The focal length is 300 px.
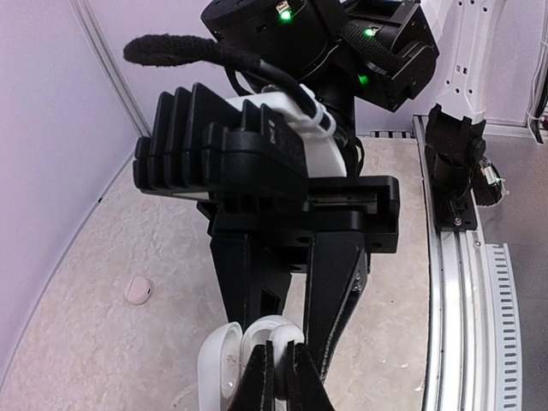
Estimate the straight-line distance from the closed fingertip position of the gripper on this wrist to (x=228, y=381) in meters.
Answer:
0.03

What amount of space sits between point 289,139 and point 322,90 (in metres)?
0.10

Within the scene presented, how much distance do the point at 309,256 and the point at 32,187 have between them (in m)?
0.67

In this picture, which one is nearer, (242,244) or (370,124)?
(242,244)

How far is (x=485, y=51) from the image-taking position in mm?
265

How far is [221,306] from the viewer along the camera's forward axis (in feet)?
1.34

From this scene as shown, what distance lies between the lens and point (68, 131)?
0.59 m

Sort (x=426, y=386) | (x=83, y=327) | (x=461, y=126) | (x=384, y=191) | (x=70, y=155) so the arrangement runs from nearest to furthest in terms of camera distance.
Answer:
(x=384, y=191) → (x=426, y=386) → (x=461, y=126) → (x=83, y=327) → (x=70, y=155)

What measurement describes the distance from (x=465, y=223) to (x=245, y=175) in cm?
44.2

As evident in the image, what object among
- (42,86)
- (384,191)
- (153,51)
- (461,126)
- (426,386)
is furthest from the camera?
(42,86)

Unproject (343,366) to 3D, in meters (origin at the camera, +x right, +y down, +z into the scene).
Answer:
(0.082, 0.191, 0.319)

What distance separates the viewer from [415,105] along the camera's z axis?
59.1 cm

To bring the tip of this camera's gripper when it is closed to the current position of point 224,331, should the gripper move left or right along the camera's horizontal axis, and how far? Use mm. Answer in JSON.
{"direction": "left", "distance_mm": 20}

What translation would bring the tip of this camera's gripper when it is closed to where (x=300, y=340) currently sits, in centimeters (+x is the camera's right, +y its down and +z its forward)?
(0.8, -0.2, 0.8)

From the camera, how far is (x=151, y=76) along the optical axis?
2.276ft

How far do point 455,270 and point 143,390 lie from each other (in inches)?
18.27

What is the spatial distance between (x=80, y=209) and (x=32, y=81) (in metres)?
0.33

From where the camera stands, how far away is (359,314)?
1.179ft

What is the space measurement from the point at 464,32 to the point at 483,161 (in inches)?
10.63

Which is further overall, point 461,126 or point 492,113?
point 492,113

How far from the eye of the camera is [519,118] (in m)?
0.51

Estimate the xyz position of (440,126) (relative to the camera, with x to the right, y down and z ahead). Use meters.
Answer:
(0.226, -0.109, 0.361)

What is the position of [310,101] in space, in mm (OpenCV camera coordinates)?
(11, -31, 86)

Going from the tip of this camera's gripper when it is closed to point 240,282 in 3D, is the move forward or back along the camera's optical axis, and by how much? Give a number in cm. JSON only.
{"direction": "forward", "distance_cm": 3.4}

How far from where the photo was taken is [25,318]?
46.9 centimetres

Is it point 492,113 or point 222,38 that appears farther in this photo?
point 492,113

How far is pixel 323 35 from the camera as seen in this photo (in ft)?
0.48
